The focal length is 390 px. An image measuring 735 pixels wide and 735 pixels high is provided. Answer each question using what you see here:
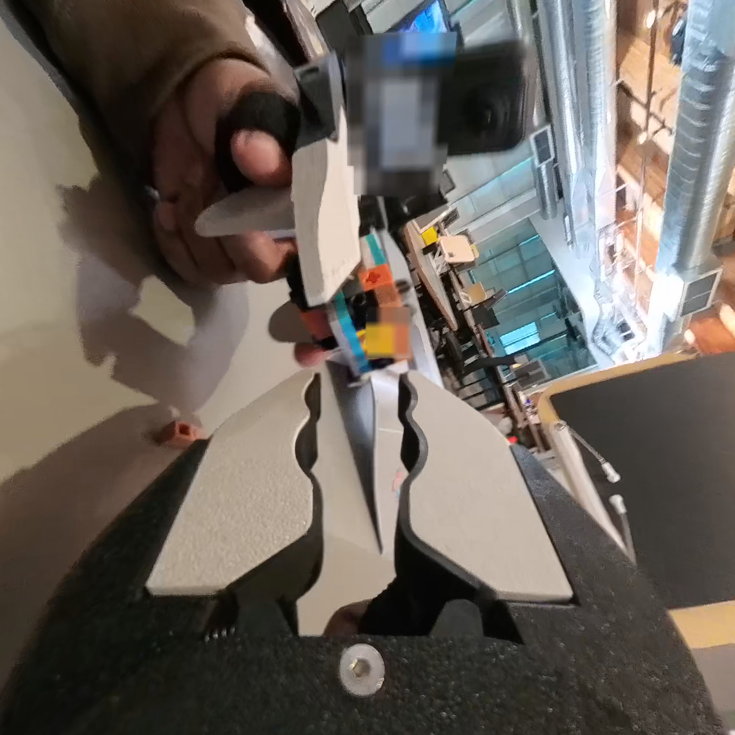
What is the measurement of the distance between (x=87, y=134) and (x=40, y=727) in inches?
9.90

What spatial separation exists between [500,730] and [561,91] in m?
6.41

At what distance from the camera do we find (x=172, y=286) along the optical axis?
0.21 m

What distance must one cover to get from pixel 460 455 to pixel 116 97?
23.6cm

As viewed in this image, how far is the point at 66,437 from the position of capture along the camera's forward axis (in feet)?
0.43

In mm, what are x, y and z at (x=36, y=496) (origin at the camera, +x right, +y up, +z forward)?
(-104, -41, 116)

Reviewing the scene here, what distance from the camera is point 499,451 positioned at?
92mm

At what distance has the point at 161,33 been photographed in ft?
0.63

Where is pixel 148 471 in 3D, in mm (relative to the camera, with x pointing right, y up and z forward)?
(-89, -43, 152)

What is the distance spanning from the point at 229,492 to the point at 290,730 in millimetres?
44

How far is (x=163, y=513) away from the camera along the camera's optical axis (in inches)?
2.82

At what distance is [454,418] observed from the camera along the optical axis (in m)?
0.10

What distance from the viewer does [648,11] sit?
3.94 metres

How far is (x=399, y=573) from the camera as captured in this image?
0.242ft

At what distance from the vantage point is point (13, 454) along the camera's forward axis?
116 millimetres

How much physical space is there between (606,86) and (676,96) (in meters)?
0.82

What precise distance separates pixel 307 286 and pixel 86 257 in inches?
4.84

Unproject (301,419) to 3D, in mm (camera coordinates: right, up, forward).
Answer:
(-17, -14, 100)
